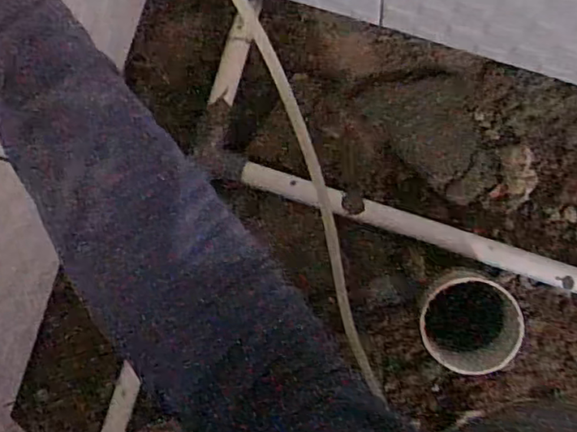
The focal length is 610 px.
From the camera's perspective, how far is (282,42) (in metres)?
0.71

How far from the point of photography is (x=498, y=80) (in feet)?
2.21

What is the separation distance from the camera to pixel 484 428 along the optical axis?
2.243ft

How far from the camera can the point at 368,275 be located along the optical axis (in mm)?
715

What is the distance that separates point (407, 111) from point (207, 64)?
0.23 metres

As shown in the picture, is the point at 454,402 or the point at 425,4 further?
the point at 454,402

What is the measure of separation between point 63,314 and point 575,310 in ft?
1.90

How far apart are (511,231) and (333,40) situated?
304 mm

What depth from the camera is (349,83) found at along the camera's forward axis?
0.70 meters

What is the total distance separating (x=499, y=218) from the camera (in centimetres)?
73.2

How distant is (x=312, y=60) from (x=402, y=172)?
164mm

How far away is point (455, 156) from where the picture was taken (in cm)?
69.9

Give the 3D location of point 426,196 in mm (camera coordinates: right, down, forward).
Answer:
(159, -22, 712)

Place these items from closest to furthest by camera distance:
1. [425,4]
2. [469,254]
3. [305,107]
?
[425,4], [469,254], [305,107]

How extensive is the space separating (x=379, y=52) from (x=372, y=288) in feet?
0.88

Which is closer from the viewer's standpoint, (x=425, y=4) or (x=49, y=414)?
(x=425, y=4)

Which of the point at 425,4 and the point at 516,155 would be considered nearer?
the point at 425,4

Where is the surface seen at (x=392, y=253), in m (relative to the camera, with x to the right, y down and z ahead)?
(0.119, 0.043, 0.703)

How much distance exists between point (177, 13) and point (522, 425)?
590 millimetres

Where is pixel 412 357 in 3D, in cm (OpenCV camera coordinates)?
(14.3, 16.2, 70.4)

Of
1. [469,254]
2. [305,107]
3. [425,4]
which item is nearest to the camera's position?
[425,4]

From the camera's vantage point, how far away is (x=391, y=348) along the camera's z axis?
2.342 ft

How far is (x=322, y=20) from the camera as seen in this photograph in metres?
0.68
